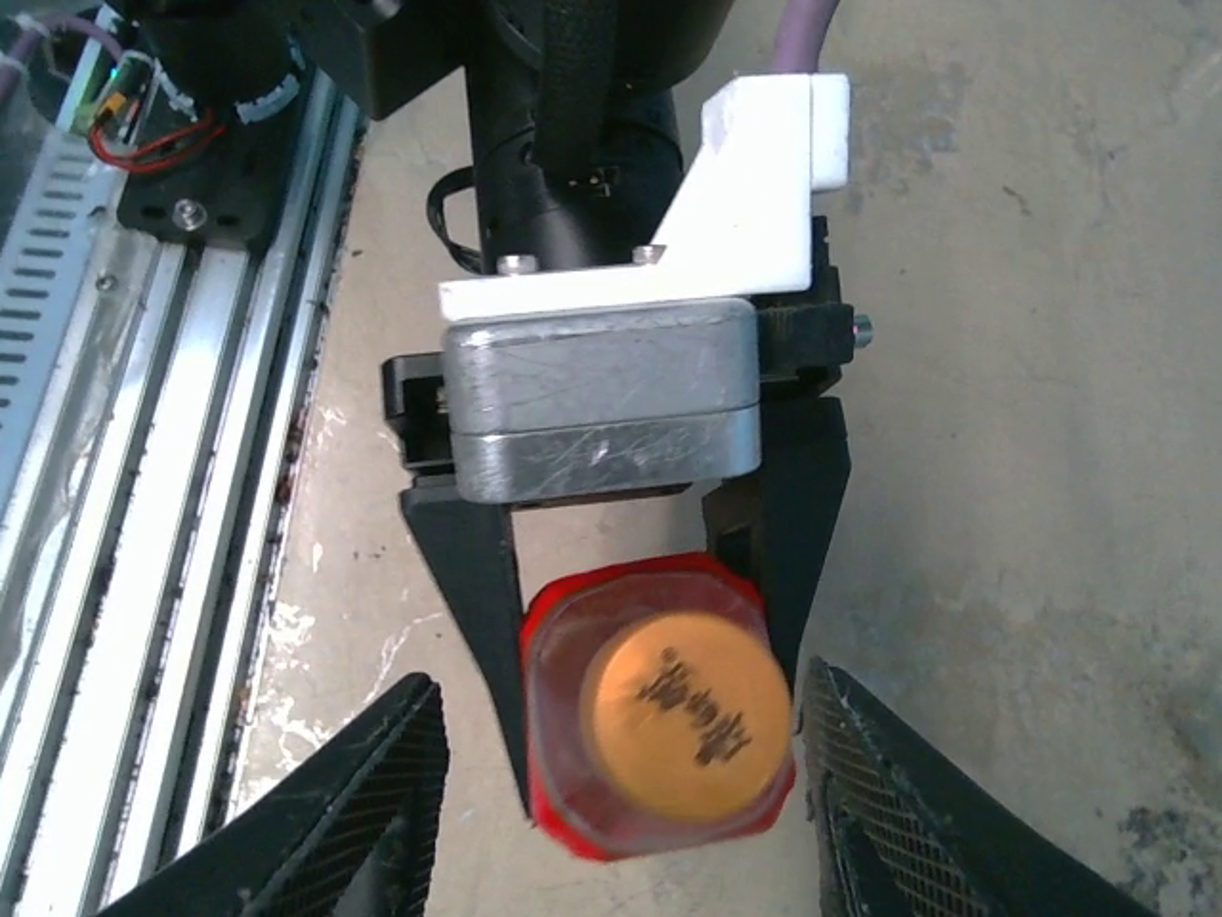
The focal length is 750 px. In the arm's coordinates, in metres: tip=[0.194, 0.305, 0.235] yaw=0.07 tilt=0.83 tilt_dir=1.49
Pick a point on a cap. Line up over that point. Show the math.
Cap: at (684, 696)
Spot straight below the gripper: (616, 709)
Offset right in the picture ≈ 0.009 m
Offset up in the picture ≈ 0.001 m
Picture right, in the arm's axes = (cos(yaw), sin(yaw)) = (cos(0.07), sin(0.07)) = (0.998, 0.070)
Picture up, in the arm's axes = (-sin(yaw), cos(yaw)) = (-0.070, 0.998)
Move = offset right * picture right + offset up * picture up = 0.009 * (0.998, 0.070) + 0.001 * (-0.070, 0.998) = (0.009, 0.002) m
New position = tip + move = (0.194, 0.305) + (0.009, 0.002) = (0.203, 0.307) m
Distance to move = sqrt(0.009^2 + 0.002^2) = 0.009 m
Lined up before the move (within 0.02 m)? 0.009 < 0.02, so yes
